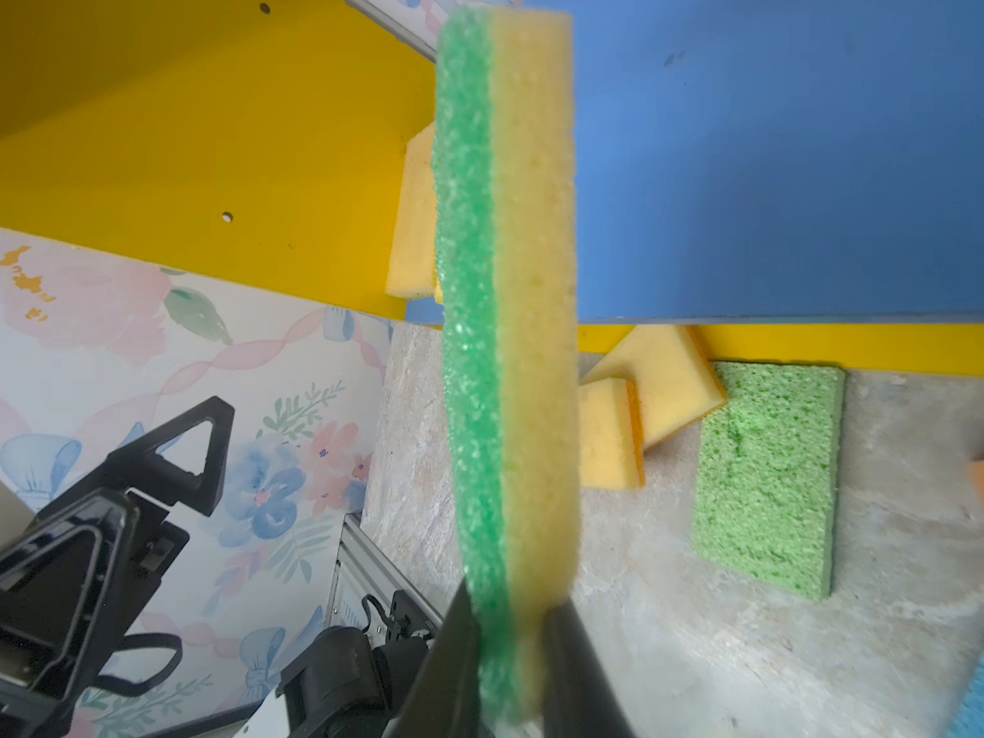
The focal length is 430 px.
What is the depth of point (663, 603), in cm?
29.9
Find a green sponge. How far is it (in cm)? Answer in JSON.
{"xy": [768, 459], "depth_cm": 24.6}
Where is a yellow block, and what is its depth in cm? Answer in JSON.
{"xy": [610, 426], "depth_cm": 29.2}
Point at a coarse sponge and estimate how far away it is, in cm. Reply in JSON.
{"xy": [503, 147], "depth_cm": 6.3}
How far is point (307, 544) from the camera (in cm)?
68.7
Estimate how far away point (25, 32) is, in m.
0.21
